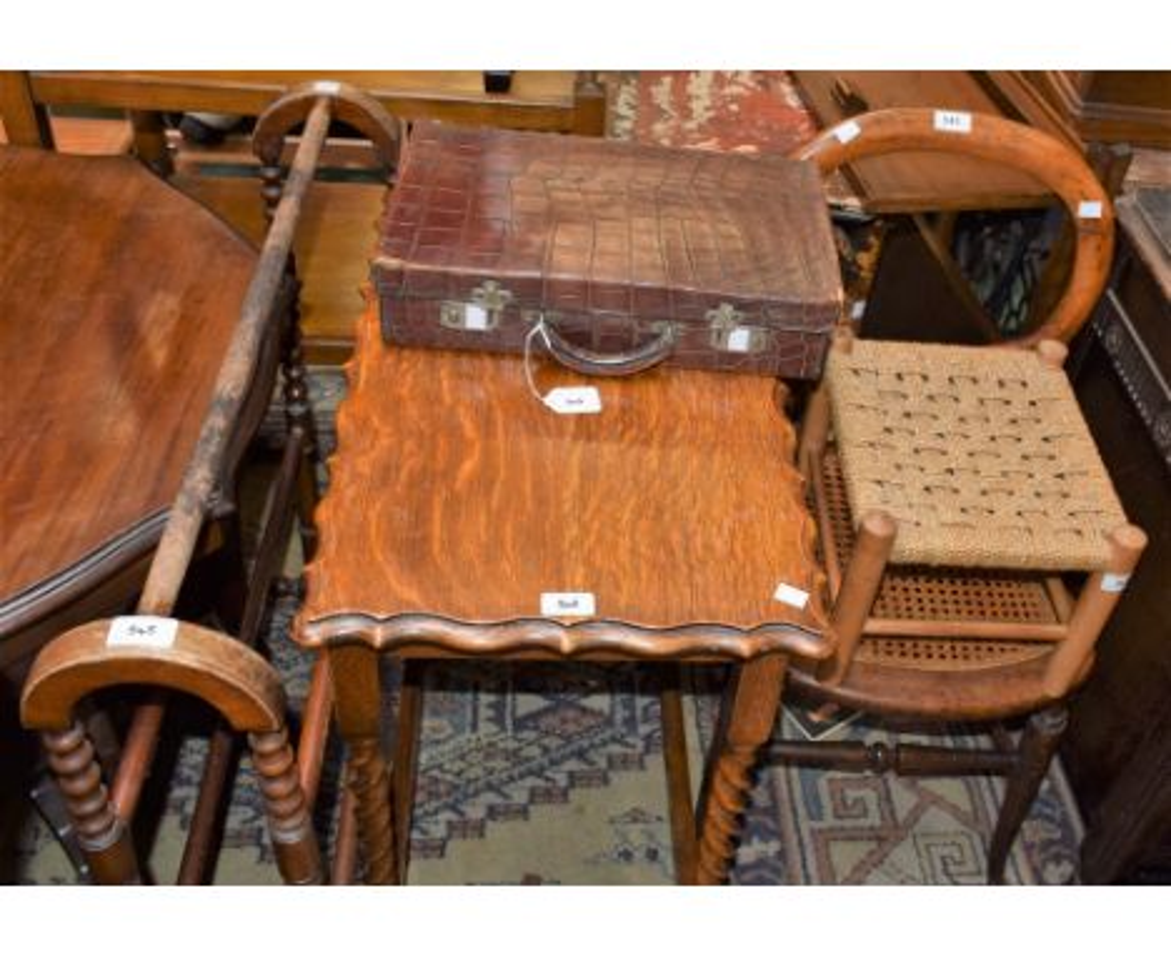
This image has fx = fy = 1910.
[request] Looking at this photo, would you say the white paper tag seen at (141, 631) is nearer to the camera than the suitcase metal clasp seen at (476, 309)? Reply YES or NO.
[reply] YES
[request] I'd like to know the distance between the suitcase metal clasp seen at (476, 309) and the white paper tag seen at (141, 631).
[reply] From the suitcase metal clasp seen at (476, 309) to the white paper tag seen at (141, 631) it is 0.44 meters.
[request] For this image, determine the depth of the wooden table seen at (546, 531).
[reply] Along the camera's viewing axis, the wooden table seen at (546, 531) is 1.48 meters out.
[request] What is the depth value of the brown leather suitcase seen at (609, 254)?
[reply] The estimated depth of the brown leather suitcase seen at (609, 254) from the camera is 1.60 meters.
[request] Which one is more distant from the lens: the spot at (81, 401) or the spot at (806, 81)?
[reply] As for the spot at (81, 401) and the spot at (806, 81), the farther away is the spot at (806, 81).
